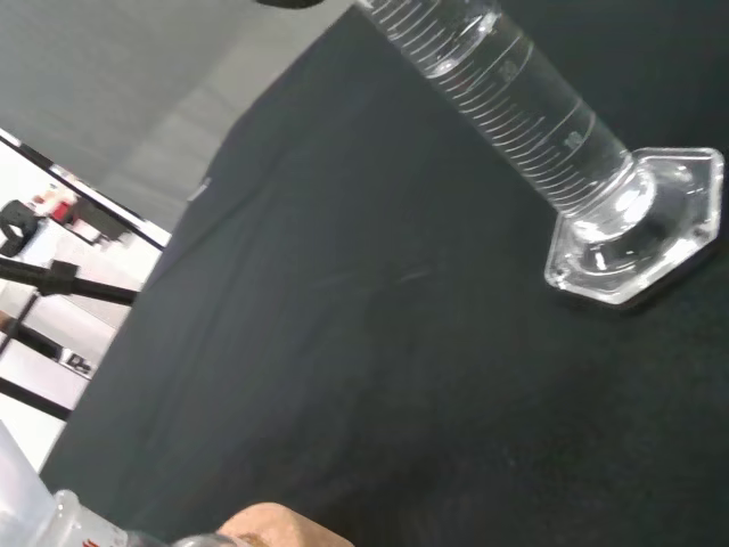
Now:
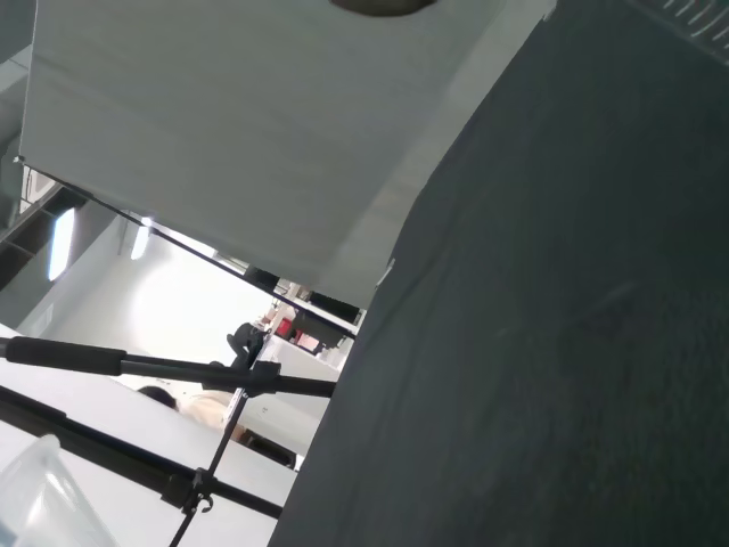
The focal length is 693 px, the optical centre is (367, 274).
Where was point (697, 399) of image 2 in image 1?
[457, 369]
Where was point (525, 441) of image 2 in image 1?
[328, 380]
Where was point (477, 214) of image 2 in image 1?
[303, 163]
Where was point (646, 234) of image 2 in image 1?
[442, 233]
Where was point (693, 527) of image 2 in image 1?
[440, 456]
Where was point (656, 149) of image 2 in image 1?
[461, 163]
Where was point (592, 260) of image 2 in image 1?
[400, 242]
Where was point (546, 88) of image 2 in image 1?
[380, 58]
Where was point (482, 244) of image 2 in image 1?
[306, 195]
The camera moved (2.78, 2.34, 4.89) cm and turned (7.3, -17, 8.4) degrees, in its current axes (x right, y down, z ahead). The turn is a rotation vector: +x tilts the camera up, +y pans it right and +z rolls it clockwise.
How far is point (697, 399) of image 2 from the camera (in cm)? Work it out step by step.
Match in image 1: (457, 369)
Lens distortion: small
Corrected for the turn = (457, 369) rotated by (-7.3, 17, -8.4) degrees = (709, 442)
Disparity in y = 442 − 399 = 43 px
Pixels from centre = 442 − 274 = 168 px
Depth = (focal length × move down − pixels from centre × move ahead) ÷ disparity = (693 × 2.34 − 168 × 4.89) ÷ 43 = (1621.62 − 821.52) ÷ 43 = 800.1 ÷ 43 = 18.6 cm
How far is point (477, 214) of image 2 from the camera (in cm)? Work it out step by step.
Match in image 1: (303, 163)
Lens distortion: small
Corrected for the turn = (303, 163) rotated by (-7.3, 17, -8.4) degrees = (501, 247)
Disparity in y = 247 − 214 = 33 px
Pixels from centre = 247 − 274 = -27 px
Depth = (focal length × move down − pixels from centre × move ahead) ÷ disparity = (693 × 2.34 − (-27) × 4.89) ÷ 33 = (1621.62 − (-132.03)) ÷ 33 = 1753.65 ÷ 33 = 53.1 cm
